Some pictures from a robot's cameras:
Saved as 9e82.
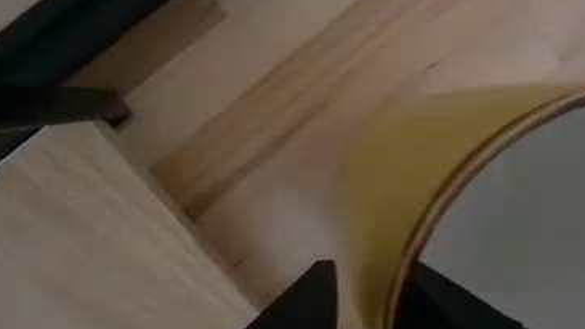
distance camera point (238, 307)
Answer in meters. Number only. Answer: 0.172
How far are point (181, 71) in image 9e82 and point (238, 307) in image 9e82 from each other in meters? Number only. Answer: 0.087
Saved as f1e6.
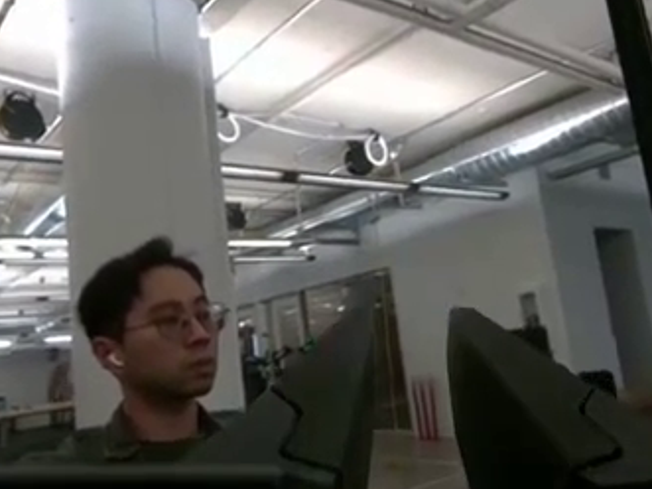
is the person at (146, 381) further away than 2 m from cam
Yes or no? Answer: no
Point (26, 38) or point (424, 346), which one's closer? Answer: point (26, 38)
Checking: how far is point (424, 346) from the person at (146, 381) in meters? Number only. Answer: 4.982
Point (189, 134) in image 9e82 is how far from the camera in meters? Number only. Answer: 0.199
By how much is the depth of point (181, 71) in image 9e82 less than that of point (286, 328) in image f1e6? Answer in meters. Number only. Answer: 5.764
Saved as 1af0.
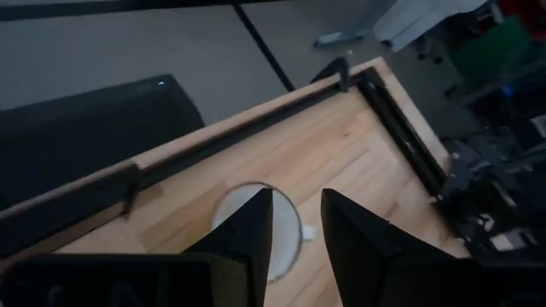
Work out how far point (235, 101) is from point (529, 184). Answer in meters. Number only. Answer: 1.308
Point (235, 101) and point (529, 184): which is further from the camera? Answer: point (235, 101)
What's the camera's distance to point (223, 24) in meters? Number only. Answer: 1.749
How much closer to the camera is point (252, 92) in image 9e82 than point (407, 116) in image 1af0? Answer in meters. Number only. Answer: 0.539
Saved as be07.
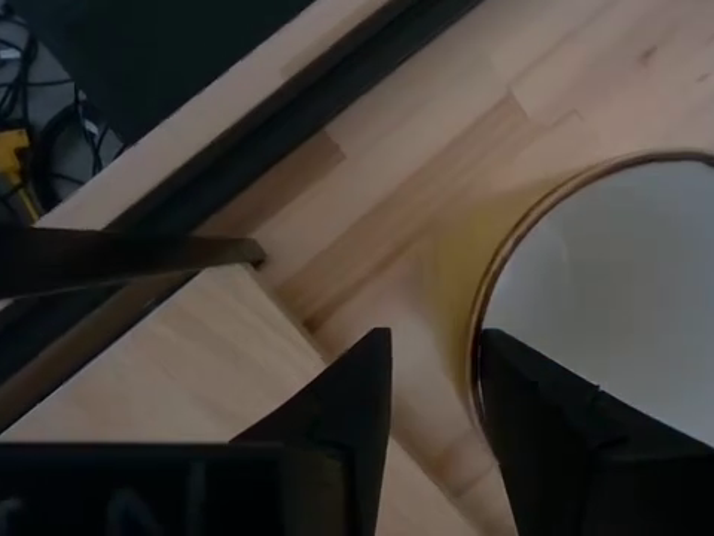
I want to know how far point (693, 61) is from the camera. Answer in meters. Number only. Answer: 0.215
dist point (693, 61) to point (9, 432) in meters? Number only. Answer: 0.329
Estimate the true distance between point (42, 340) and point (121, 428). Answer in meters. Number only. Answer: 0.052
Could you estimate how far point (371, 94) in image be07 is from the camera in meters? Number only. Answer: 0.212
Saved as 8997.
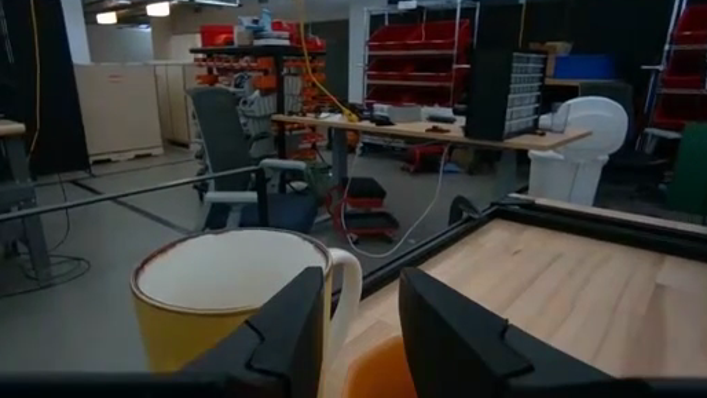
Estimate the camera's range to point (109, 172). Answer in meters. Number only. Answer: 4.193
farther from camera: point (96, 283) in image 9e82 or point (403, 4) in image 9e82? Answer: point (403, 4) in image 9e82
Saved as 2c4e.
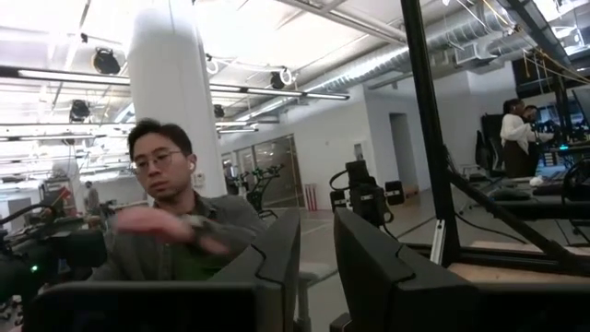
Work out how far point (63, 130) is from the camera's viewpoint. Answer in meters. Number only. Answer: 5.132
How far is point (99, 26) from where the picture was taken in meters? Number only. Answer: 3.122
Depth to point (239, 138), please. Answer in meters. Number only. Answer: 5.975
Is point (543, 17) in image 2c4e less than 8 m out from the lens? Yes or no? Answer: yes
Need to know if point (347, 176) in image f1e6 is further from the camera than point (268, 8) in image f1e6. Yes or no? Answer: yes
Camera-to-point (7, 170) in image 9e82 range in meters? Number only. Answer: 0.158
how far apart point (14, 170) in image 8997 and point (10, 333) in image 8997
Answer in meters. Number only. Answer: 0.828
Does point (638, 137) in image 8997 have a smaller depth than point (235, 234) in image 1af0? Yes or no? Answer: no
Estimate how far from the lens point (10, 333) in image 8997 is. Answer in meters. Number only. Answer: 1.776
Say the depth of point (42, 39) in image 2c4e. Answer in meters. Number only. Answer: 3.095
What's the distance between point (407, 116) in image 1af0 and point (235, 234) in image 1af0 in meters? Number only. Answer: 0.773
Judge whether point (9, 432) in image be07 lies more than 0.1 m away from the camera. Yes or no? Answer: yes
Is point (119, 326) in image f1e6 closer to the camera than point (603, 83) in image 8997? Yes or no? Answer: yes
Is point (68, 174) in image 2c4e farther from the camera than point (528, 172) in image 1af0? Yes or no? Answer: yes
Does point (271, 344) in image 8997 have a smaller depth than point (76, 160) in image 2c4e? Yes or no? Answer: yes
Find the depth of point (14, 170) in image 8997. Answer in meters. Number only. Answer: 2.117
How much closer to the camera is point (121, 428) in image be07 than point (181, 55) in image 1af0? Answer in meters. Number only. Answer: 1.304
